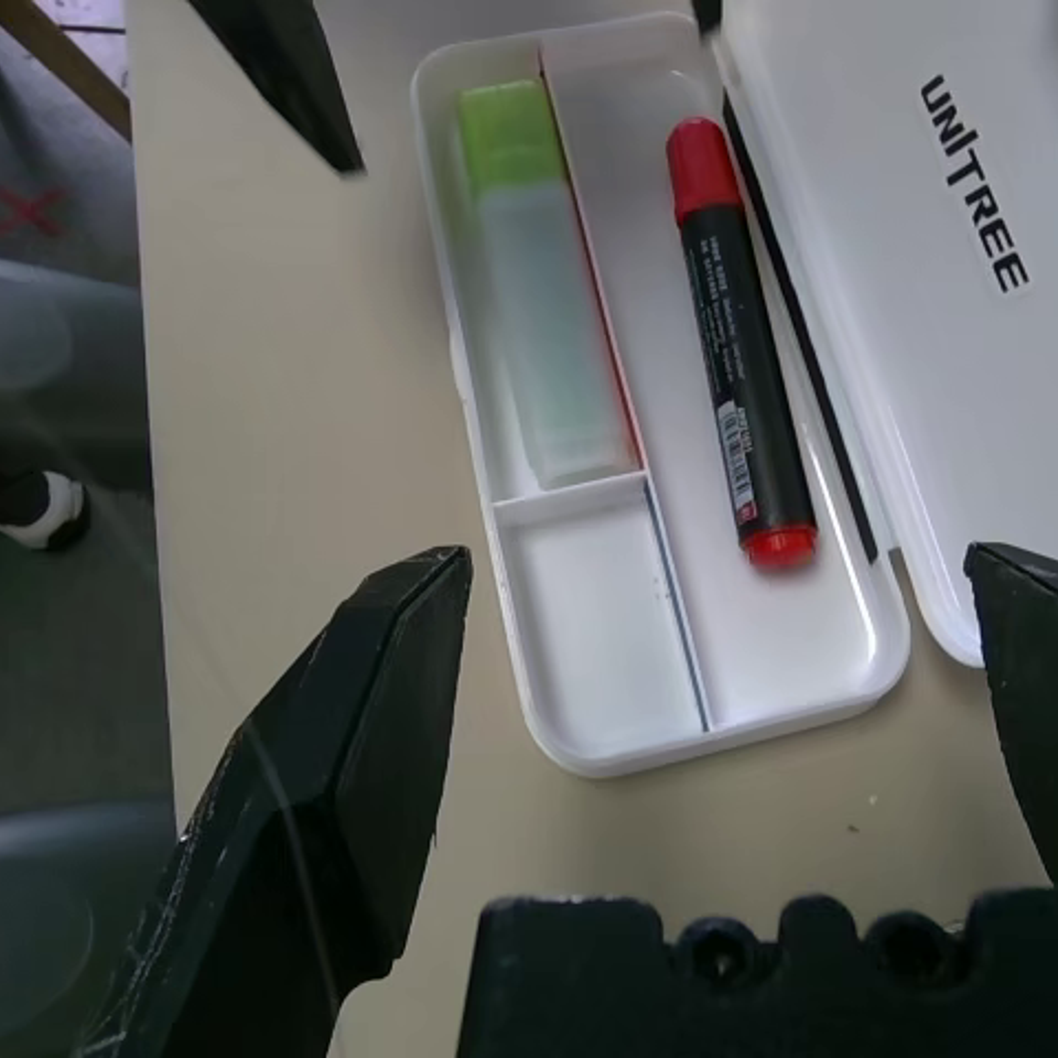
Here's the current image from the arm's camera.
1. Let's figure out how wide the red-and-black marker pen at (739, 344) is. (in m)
0.017 meters
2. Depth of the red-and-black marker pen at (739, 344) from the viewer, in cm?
21.0 centimeters
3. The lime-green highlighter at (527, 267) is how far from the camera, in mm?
223 millimeters
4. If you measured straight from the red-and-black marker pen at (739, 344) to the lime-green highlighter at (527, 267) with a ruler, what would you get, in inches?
2.3 inches
